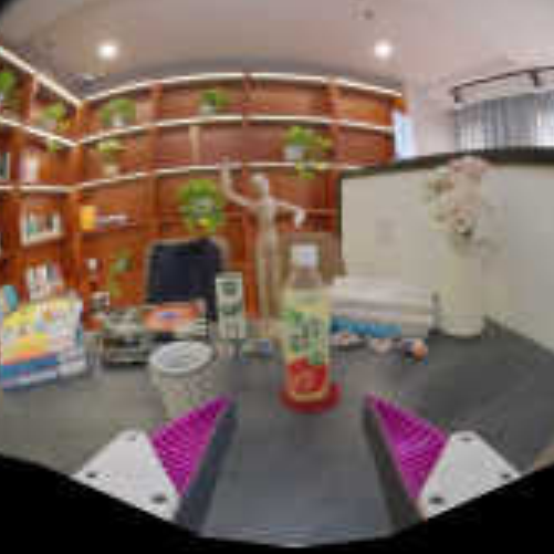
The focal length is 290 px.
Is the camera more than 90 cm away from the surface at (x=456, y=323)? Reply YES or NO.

NO

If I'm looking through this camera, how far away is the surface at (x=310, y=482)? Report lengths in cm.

Roughly 23.7 cm

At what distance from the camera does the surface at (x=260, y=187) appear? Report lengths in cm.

Roughly 51.4 cm

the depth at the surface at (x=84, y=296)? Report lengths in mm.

Roughly 2361 mm

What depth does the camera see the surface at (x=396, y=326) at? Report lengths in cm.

Roughly 52.9 cm

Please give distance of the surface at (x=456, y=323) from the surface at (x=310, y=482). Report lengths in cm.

Roughly 44.2 cm

